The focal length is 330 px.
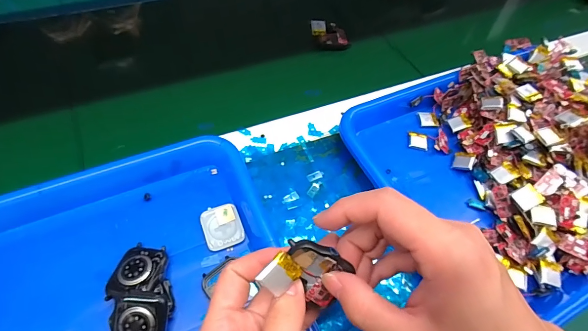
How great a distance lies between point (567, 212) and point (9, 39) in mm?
2195

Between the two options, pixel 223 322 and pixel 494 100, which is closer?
pixel 223 322

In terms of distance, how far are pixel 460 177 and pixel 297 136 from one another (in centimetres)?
17.4

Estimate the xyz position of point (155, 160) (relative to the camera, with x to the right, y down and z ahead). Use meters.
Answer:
(-0.128, -0.004, 0.309)

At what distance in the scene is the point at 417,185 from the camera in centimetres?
33.4

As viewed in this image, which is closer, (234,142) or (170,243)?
(170,243)

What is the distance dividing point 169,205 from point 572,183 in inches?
14.67

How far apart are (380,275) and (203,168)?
19.8cm

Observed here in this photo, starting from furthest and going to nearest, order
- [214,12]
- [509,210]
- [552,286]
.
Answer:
[214,12] → [509,210] → [552,286]

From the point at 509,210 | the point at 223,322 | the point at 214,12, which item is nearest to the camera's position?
the point at 223,322

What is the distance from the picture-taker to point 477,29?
4.081 ft

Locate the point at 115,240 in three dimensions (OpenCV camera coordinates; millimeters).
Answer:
(-155, 65, 290)

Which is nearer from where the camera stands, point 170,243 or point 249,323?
point 249,323

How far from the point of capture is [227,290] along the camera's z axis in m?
0.196

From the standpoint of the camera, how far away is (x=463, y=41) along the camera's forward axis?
131.9 cm

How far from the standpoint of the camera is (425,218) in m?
0.165

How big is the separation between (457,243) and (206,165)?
24.1cm

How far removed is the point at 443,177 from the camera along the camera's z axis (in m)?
0.343

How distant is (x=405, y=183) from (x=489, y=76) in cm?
17.4

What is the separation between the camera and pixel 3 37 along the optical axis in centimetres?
161.0

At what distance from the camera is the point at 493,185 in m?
0.327

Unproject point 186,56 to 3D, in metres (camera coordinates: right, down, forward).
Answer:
(-0.322, -0.327, 1.004)

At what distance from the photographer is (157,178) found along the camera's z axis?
31.5 cm
